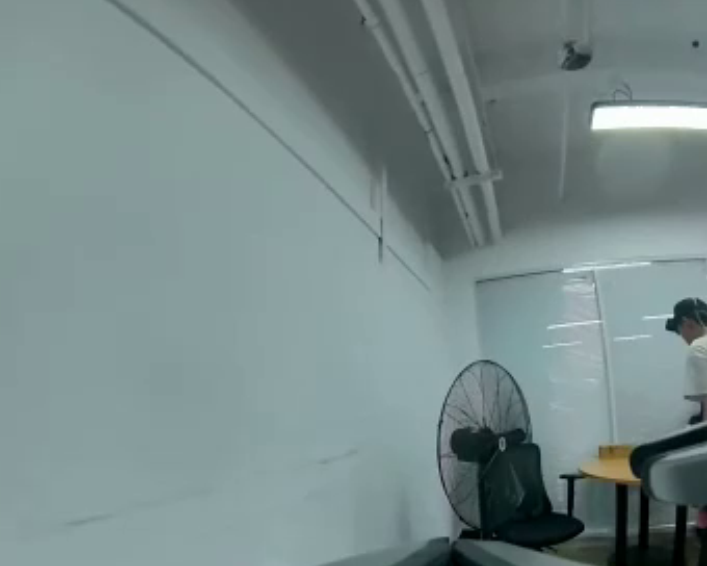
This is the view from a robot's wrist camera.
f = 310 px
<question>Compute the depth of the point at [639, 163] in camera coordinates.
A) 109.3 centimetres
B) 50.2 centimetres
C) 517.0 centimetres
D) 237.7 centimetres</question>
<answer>D)</answer>
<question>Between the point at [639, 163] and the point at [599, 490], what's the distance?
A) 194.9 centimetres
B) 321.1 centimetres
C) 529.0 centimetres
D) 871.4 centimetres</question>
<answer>B)</answer>
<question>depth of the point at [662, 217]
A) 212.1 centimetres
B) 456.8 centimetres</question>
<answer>A)</answer>
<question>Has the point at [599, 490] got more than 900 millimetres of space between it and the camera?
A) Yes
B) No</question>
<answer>A)</answer>
